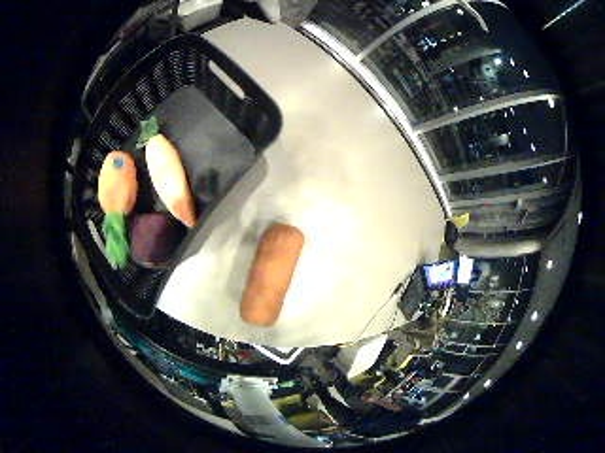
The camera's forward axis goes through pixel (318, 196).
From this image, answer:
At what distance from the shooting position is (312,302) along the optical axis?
1.012 ft

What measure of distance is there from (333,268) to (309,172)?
0.267 metres

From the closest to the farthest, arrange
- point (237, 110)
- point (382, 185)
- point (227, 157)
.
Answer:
1. point (237, 110)
2. point (227, 157)
3. point (382, 185)

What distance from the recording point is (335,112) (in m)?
0.413

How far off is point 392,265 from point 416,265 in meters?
0.303

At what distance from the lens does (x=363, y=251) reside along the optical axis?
0.423 metres

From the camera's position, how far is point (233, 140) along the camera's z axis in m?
0.254

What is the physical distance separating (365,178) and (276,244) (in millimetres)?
349

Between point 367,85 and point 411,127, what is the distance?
0.898 m

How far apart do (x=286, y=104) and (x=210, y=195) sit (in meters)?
0.277

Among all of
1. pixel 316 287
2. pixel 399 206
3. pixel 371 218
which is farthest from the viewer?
pixel 399 206

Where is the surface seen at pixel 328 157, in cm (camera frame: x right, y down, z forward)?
(2.0, -8.7, 38.0)

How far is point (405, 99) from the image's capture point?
1.780 meters

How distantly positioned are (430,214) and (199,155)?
3.738ft

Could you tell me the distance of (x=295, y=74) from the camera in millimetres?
348

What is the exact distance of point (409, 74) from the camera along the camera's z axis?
163.3 cm

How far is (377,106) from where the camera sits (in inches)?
21.84

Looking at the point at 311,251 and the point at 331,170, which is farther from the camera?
the point at 331,170

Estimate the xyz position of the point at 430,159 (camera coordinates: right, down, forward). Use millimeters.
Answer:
(1802, -493, 1936)

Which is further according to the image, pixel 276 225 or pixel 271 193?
pixel 271 193

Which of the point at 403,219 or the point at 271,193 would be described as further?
the point at 403,219

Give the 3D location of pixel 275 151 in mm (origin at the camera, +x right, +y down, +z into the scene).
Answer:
(-102, -84, 303)

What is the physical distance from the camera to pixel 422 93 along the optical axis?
5.893 feet
